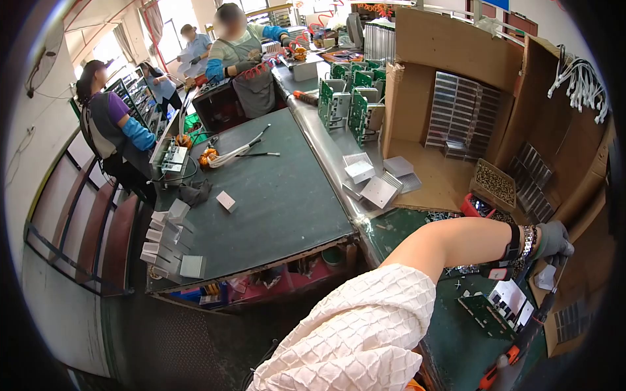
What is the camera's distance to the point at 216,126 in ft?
6.593

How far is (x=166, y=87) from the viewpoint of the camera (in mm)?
1896

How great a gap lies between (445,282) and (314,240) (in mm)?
373

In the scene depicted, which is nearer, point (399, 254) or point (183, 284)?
point (399, 254)

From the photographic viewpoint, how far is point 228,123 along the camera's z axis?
2014 millimetres

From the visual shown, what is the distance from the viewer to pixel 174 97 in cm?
214.2

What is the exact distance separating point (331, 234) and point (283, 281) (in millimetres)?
452

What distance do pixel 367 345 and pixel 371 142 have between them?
2.444 feet

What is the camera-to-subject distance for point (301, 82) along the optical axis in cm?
120.2

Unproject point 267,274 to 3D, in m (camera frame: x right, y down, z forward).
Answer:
(-0.209, 0.367, 0.873)

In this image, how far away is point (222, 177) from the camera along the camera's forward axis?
2.466ft

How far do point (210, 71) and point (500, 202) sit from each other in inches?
64.54

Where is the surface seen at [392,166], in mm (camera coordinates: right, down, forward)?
(248, -88, 588)

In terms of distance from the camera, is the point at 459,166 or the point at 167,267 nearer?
the point at 167,267

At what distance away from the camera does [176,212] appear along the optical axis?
0.626 m

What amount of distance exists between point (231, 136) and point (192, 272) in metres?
0.664

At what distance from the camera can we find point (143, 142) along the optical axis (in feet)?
2.830

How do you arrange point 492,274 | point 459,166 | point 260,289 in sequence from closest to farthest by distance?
point 492,274
point 459,166
point 260,289

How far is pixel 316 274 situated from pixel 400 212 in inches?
18.37

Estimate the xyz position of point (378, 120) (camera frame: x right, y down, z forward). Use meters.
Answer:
(0.241, -0.273, 0.678)

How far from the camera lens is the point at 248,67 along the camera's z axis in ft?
3.625

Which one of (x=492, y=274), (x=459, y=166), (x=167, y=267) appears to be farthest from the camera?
(x=459, y=166)
